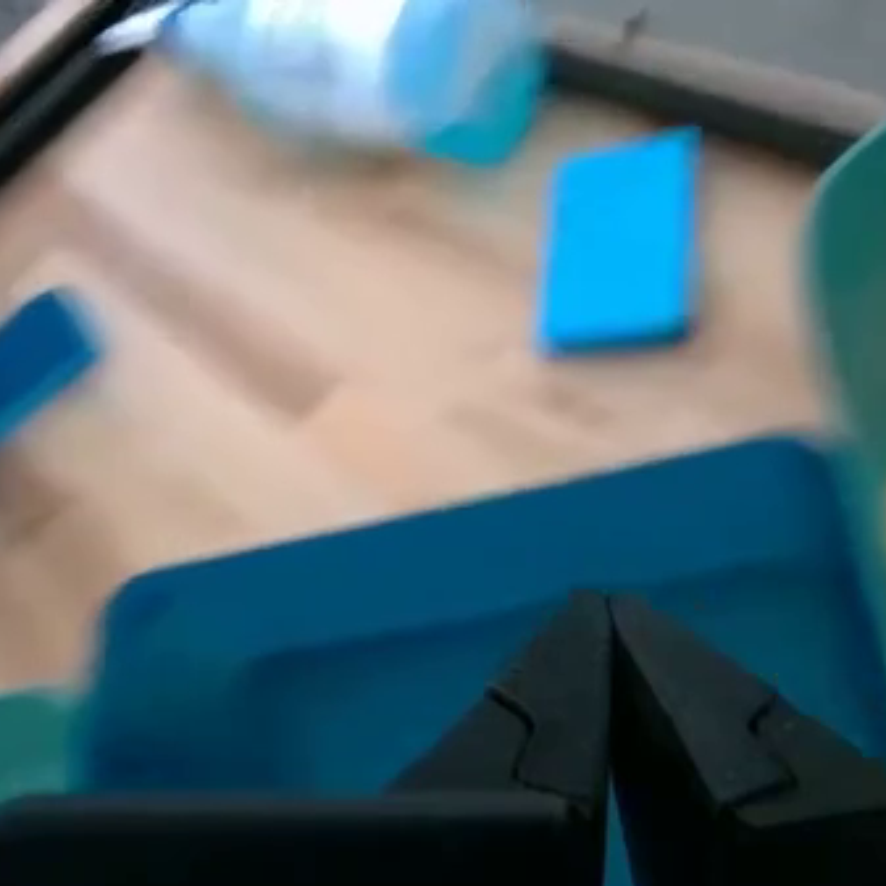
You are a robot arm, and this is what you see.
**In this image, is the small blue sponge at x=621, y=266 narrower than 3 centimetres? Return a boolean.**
False

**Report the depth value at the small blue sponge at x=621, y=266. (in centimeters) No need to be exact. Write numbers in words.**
Thirty-six centimetres.

